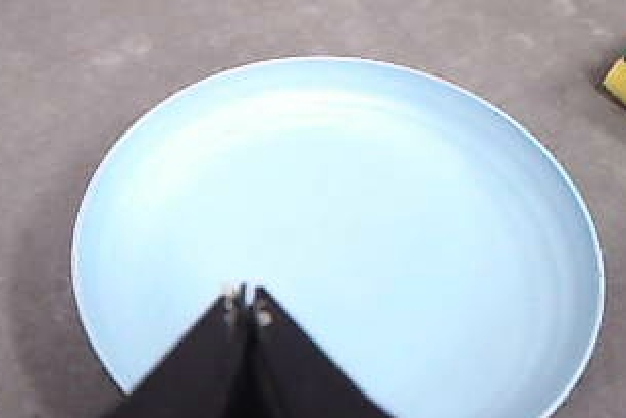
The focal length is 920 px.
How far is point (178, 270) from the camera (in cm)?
37.0
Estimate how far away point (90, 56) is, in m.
0.467
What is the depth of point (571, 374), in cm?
31.8
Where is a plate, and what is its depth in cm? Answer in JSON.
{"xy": [400, 213], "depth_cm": 38.9}
